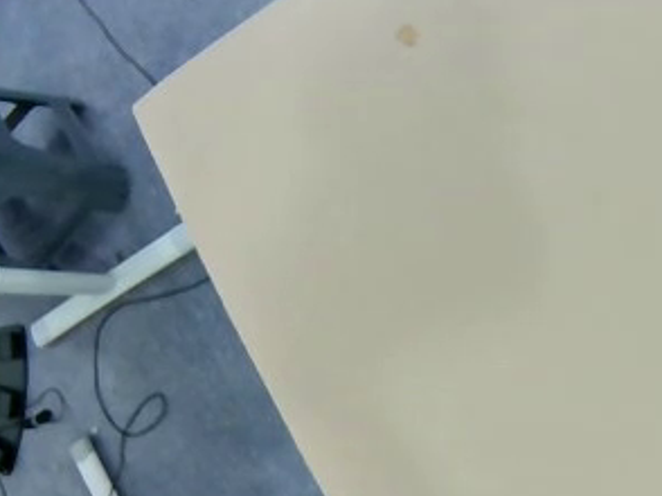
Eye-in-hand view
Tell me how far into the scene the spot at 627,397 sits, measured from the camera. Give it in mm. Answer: 607 mm
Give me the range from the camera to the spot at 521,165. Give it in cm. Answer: 65.2 cm
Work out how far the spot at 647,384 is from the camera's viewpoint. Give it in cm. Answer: 60.2 cm
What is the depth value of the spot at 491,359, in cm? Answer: 64.5 cm
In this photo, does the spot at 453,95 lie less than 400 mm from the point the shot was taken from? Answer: no
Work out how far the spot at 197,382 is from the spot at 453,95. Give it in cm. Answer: 119.5 cm
